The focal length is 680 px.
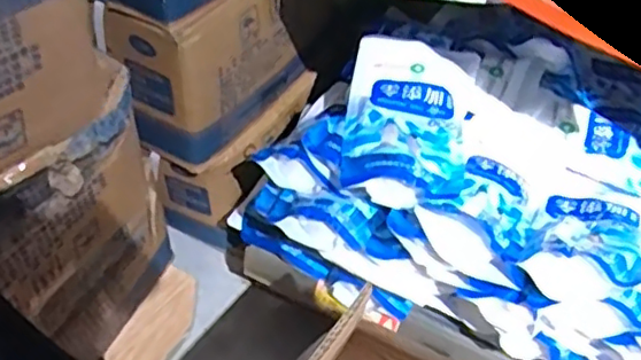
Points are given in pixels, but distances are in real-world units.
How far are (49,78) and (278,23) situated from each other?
29.8 centimetres

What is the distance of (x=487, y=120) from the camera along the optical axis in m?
0.663

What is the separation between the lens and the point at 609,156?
24.83 inches

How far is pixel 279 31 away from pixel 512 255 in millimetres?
347

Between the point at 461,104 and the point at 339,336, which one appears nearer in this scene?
the point at 339,336

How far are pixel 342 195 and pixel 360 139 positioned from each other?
0.184 feet

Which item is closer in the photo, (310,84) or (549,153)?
(549,153)

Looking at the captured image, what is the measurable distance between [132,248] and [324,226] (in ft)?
0.794

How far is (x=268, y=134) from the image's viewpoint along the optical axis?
808mm

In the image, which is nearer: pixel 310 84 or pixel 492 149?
pixel 492 149

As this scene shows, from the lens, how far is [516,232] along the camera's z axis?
1.873ft

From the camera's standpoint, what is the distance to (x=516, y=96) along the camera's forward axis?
66.9cm

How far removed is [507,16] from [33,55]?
50.5cm

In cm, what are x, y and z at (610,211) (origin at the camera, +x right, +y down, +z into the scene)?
(24.8, 2.7, 58.5)

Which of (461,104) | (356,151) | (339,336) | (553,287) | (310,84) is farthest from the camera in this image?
(310,84)

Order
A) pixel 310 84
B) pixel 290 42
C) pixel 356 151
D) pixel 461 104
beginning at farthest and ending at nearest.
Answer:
pixel 310 84 → pixel 290 42 → pixel 461 104 → pixel 356 151

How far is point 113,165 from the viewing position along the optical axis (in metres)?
0.611

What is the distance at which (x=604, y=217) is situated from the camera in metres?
0.581

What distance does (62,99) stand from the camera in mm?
502

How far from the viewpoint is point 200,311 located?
2.725ft

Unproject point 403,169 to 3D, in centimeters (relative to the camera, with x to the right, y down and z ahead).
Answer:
(7.1, -0.9, 57.9)

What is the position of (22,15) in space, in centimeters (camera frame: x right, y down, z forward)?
(-19.0, -10.5, 43.6)

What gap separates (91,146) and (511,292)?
1.193 feet
